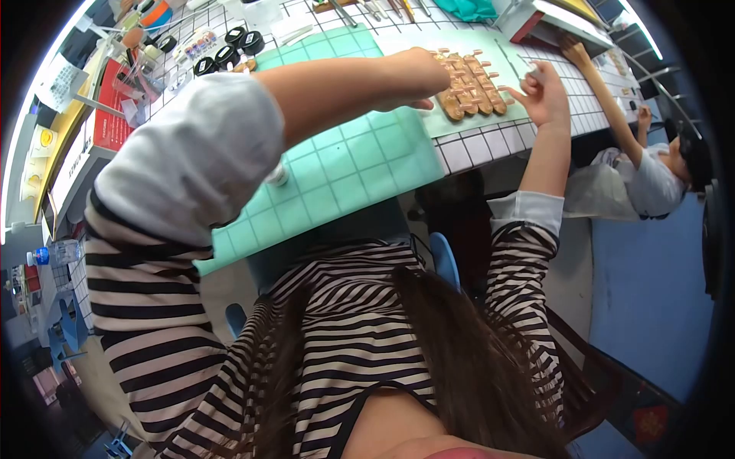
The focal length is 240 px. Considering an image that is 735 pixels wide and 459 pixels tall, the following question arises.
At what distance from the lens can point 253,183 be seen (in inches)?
5.47

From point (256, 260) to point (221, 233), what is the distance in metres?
0.238

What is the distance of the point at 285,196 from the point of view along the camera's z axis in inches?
11.48

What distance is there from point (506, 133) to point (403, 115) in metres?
0.172

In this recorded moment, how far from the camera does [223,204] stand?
0.434 ft

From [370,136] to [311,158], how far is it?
8.2cm

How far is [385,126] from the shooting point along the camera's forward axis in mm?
289

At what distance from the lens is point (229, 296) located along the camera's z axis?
1.063 m

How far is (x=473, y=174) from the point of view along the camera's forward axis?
79.0cm

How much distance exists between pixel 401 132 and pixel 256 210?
218 mm

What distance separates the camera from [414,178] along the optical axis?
29.5 centimetres

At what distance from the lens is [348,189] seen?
0.963 ft

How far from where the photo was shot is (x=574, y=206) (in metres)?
0.571

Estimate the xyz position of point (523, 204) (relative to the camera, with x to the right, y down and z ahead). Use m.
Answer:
(0.229, -0.048, 0.270)

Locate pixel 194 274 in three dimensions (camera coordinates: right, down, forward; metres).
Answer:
(-0.135, 0.030, 0.157)

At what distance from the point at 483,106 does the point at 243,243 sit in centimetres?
39.9

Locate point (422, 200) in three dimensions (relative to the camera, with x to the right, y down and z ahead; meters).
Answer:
(0.237, -0.143, 0.864)
